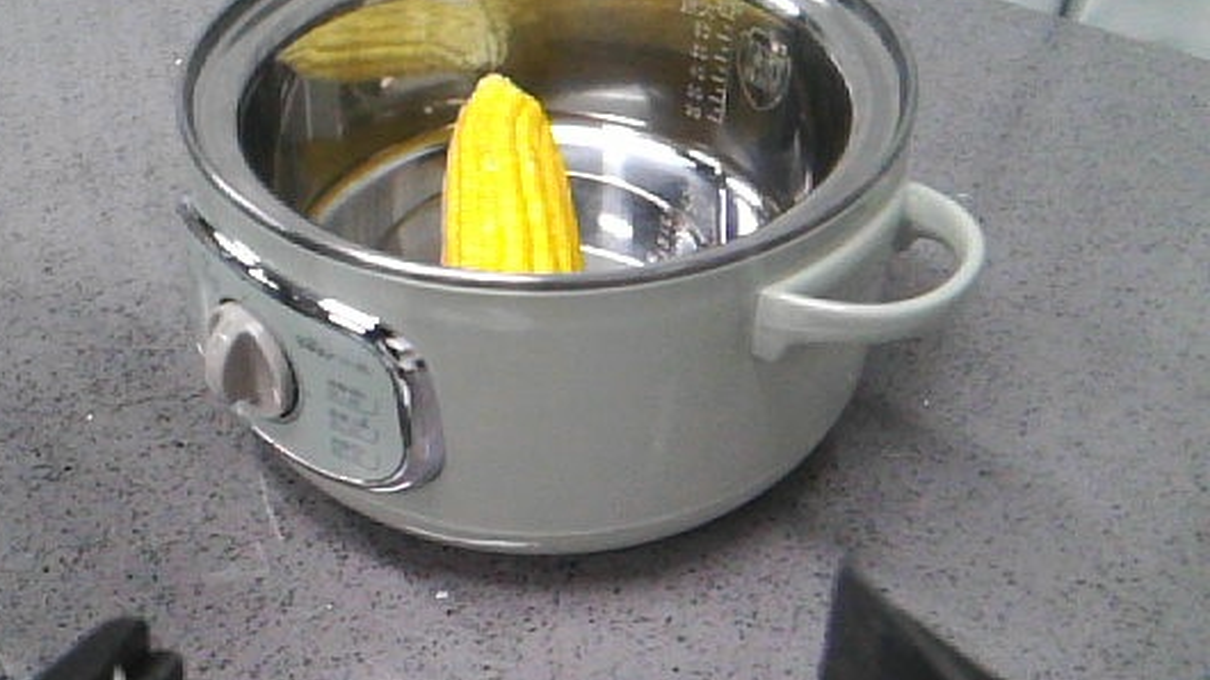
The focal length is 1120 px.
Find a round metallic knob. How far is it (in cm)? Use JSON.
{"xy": [247, 373], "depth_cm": 34.4}
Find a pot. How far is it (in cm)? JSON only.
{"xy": [603, 407], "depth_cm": 32.0}
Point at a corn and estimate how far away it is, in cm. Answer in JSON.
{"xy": [507, 190], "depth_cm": 38.6}
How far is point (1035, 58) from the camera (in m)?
0.62
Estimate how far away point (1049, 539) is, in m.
0.39
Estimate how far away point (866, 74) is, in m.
0.36
